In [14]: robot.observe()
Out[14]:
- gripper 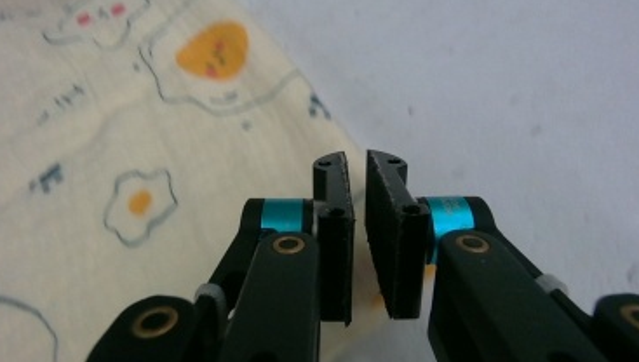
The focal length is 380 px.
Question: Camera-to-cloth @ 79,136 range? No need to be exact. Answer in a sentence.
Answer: The depth is 17 cm.

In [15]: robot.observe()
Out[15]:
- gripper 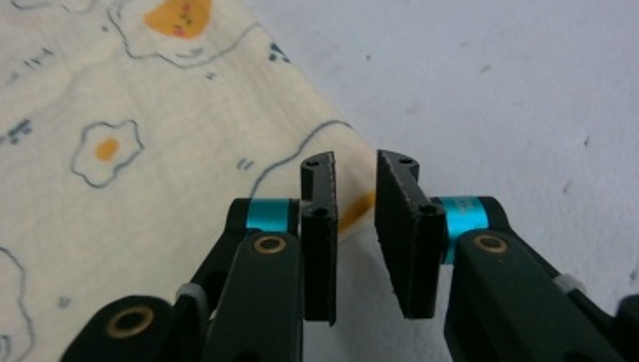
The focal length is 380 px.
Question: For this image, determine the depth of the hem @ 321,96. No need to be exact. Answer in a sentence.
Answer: Its depth is about 14 cm.

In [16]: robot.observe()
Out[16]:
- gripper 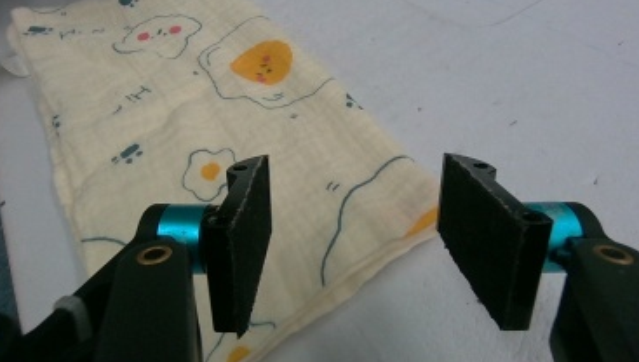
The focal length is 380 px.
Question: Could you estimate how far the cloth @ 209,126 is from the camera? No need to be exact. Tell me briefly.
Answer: Roughly 20 cm from the viewpoint.

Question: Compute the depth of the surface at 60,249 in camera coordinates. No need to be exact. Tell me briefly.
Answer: About 17 cm from the camera.

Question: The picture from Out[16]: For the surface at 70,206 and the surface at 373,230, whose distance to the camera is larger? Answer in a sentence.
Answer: The more distant is the surface at 70,206.

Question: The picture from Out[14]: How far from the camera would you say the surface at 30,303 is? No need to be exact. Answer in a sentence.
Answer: It's roughly 13 cm from the lens.

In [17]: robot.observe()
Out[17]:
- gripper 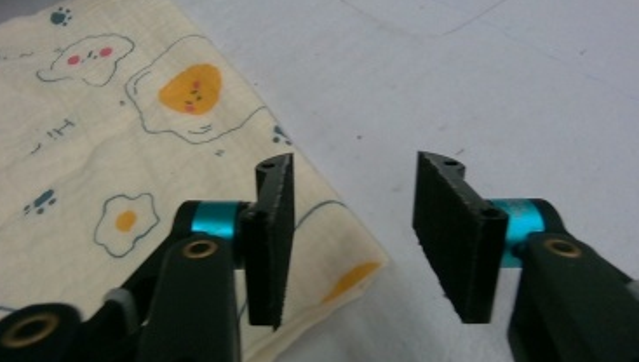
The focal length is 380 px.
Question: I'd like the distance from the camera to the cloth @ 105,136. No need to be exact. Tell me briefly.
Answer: 20 cm.

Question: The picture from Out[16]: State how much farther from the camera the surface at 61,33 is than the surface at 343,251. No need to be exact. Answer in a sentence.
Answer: It's 10 cm farther away.

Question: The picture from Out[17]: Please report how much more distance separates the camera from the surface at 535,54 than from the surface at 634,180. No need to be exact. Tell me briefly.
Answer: Around 4 cm, I think.

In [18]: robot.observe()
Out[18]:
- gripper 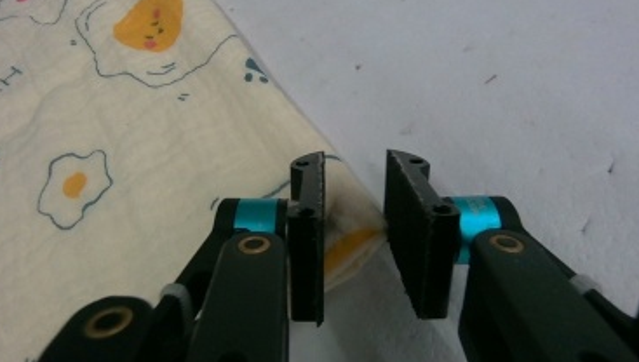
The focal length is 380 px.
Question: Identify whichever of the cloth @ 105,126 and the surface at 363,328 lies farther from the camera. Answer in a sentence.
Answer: The cloth @ 105,126, it's more distant.

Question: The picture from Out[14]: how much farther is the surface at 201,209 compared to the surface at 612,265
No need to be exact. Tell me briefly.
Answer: Estimated 3 cm.

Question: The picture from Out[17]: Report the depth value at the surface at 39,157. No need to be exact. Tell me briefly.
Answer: Maybe 20 cm.

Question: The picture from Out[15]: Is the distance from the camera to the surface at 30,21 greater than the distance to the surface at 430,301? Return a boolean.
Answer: true

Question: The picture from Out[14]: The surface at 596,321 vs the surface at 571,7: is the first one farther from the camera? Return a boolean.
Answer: false

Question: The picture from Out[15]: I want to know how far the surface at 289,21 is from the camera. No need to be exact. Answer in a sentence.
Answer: I'd say 17 cm.

